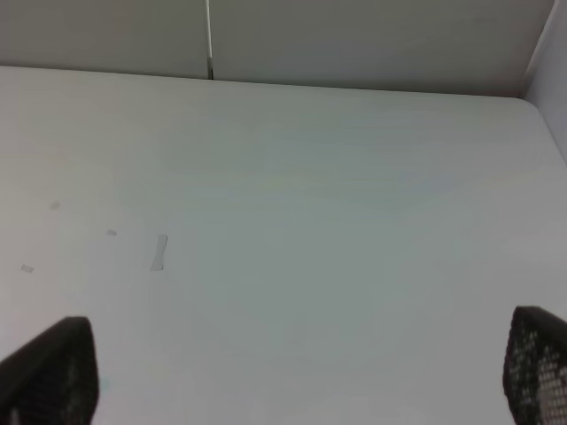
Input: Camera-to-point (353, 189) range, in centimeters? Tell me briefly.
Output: Roughly 56.6 centimeters.
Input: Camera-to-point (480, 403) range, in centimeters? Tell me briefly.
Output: Roughly 40.3 centimeters.
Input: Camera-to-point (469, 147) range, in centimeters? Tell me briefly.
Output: Roughly 63.9 centimeters.
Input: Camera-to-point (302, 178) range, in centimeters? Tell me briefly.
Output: Roughly 57.4 centimeters.
